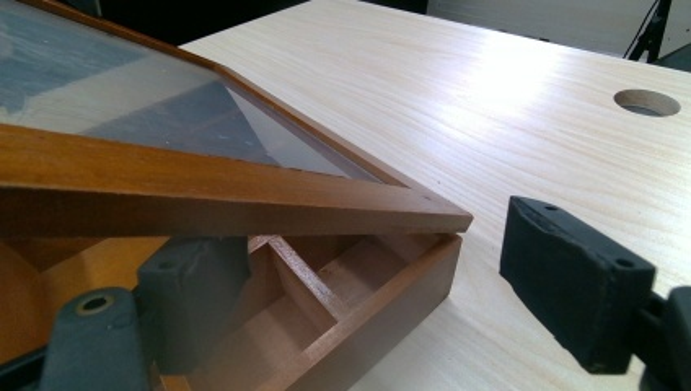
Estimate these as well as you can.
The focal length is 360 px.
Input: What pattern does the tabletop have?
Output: It has a light, streaky wood grain.
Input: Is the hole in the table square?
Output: No, it's round.
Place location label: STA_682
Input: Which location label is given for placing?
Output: STA_682
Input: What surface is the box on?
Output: A pale wooden table.
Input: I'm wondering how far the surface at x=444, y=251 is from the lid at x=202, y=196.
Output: 12.6 cm
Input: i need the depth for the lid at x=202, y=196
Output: 6.6 cm
